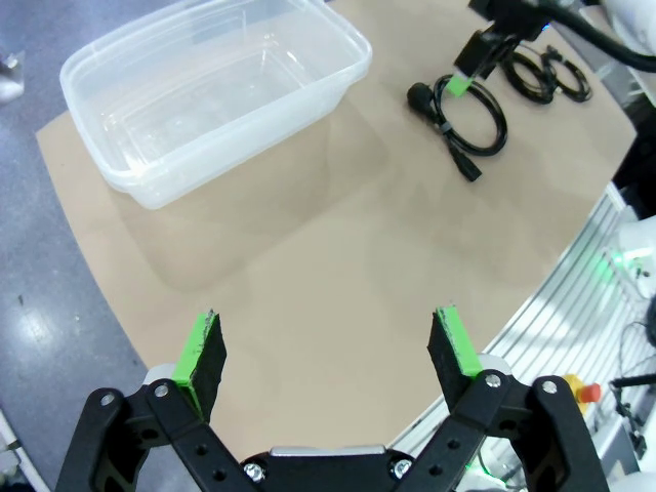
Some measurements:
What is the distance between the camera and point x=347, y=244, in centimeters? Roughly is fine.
44
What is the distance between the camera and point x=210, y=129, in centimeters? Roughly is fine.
43
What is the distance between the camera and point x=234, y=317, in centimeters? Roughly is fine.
39
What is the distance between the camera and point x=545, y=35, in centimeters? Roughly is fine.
74
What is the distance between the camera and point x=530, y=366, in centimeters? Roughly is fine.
62
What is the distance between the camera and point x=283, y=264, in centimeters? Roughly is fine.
42
